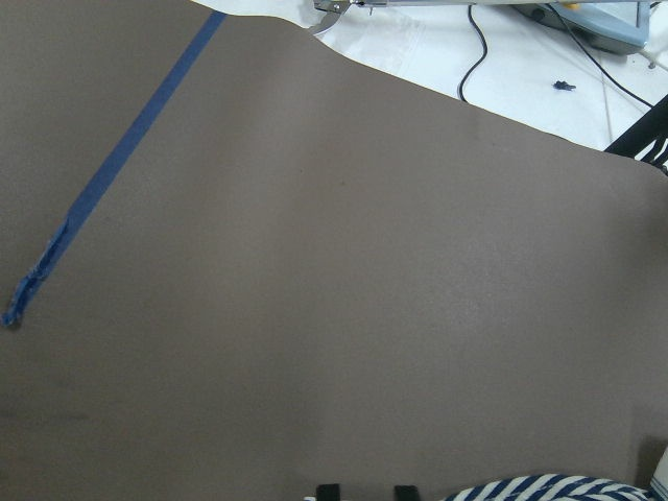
> Report the depth value at the surface at (x=114, y=72).
0.295 metres
> What's the z-distance of the surface at (x=621, y=43) from the camera?
0.651 metres
> Give me the range from the camera to the surface at (x=194, y=186).
0.266 metres
> The surface at (x=30, y=160) is how far from the camera?
0.251 metres
